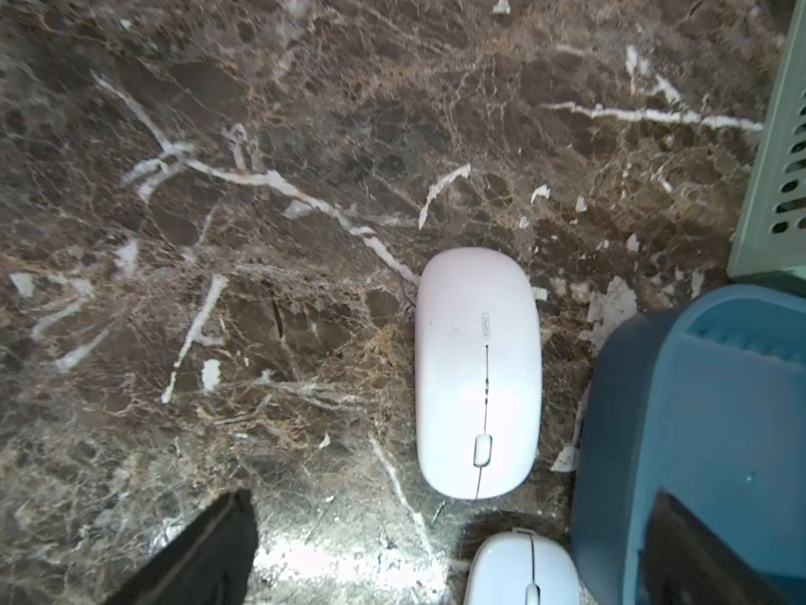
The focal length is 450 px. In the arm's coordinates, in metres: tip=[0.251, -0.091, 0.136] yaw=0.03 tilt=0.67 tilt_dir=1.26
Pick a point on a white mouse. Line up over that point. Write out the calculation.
White mouse: at (475, 301)
Spot straight below the gripper: (379, 417)
Gap right in the image ≈ 0.041 m
Gap up in the image ≈ 0.051 m
Image right, in the arm's axes = (cos(yaw), sin(yaw)) = (cos(0.03), sin(0.03)) = (1.000, 0.030)
Image up, in the arm's axes = (-sin(yaw), cos(yaw)) = (-0.030, 1.000)
Move = gap right × image right + gap up × image up = 0.041 × (1.000, 0.030) + 0.051 × (-0.030, 1.000) = (0.039, 0.052) m
Goal = tip + move = (0.251, -0.091) + (0.039, 0.052) = (0.290, -0.039) m
Distance to move = √(0.039² + 0.052²) = 0.065 m
Lined up to begin with (within 0.02 m)? 0.065 ≥ 0.02, so no
